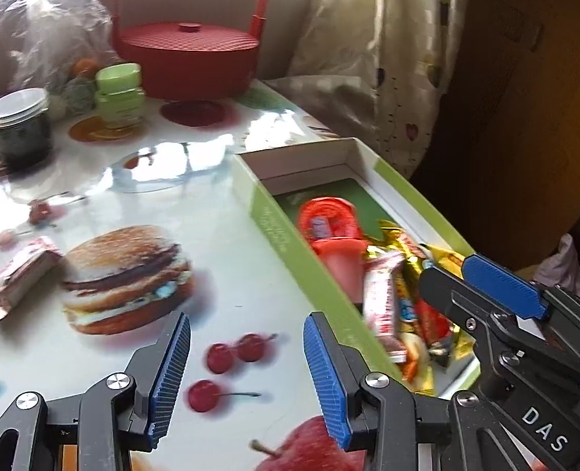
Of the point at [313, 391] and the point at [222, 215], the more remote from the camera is the point at [222, 215].
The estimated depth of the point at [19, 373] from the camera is 4.8 inches.
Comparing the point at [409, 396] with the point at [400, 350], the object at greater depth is the point at [400, 350].
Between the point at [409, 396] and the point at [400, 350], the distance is 4.6 inches.
